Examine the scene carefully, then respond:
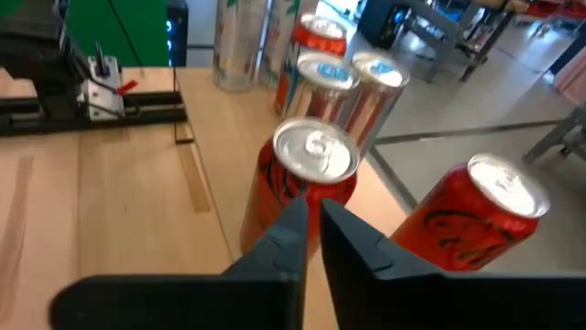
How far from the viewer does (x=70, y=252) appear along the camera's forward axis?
35.4 cm

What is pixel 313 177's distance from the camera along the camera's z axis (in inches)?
6.42

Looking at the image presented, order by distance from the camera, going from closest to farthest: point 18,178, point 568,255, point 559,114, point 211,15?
point 18,178 → point 568,255 → point 211,15 → point 559,114

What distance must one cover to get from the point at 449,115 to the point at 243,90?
264.5 centimetres

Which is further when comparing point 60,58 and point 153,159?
point 153,159

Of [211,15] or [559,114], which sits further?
[559,114]

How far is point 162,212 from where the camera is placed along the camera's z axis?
42.0cm

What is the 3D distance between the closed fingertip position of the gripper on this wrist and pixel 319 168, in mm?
62

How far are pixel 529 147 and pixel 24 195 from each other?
3.230 meters

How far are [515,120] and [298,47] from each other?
329.9 centimetres

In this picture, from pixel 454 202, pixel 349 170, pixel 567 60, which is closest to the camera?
pixel 349 170

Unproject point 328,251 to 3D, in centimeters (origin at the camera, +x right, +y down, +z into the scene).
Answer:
(1.2, 2.8, 9.3)

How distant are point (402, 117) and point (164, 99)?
7.081 ft

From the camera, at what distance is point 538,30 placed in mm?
4956

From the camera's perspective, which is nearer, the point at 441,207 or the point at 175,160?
the point at 441,207

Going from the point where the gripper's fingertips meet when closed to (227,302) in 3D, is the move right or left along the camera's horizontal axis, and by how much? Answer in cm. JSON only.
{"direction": "left", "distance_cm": 1.8}

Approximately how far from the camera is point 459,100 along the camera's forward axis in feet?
9.335

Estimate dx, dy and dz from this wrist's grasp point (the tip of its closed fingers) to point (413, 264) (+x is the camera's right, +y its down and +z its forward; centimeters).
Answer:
(1.5, 0.3, -4.8)

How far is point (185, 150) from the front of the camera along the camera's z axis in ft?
1.664

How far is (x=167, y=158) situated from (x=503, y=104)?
11.568 ft

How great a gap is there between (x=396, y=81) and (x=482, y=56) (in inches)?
140.29

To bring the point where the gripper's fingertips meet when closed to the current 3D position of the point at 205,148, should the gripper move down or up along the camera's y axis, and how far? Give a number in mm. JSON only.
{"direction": "up", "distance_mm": 33}

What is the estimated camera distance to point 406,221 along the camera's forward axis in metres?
0.260

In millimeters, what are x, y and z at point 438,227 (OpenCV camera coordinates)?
(108, 48, 217)

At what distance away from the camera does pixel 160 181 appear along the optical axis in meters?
0.455

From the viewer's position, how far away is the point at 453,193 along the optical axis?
20.5cm

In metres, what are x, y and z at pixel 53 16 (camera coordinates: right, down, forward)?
(-0.316, -0.194, 0.391)
